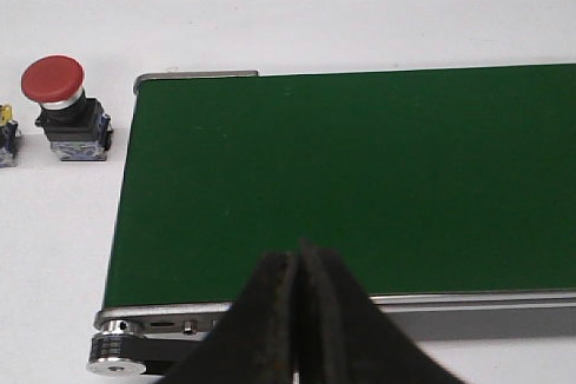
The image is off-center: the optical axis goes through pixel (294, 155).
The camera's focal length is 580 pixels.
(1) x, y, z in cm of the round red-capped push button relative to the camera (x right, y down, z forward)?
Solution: (-15.1, -4.8, 36.4)
